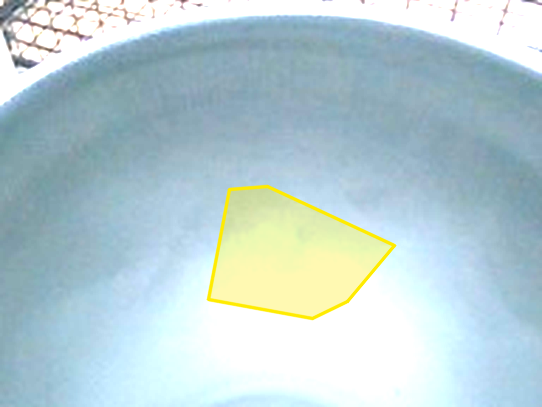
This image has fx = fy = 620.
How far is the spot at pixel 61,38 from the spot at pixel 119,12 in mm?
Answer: about 35 millimetres
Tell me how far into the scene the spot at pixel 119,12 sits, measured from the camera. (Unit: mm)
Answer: about 319 millimetres
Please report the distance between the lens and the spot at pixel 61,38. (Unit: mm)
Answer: about 302 millimetres
